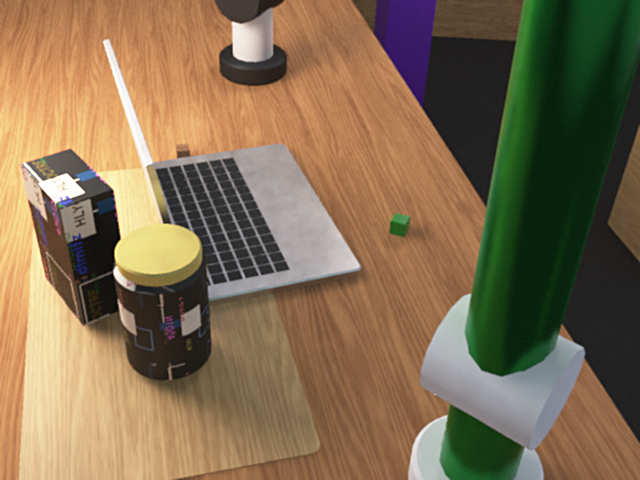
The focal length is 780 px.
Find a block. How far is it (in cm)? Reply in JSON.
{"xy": [399, 224], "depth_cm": 99.0}
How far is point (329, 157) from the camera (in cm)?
115.0
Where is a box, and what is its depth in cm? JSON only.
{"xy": [75, 232], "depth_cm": 77.5}
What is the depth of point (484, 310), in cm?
54.6
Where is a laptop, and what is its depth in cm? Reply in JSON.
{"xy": [245, 215], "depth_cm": 100.0}
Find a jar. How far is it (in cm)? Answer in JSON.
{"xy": [163, 301], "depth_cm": 71.7}
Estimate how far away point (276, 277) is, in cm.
90.6
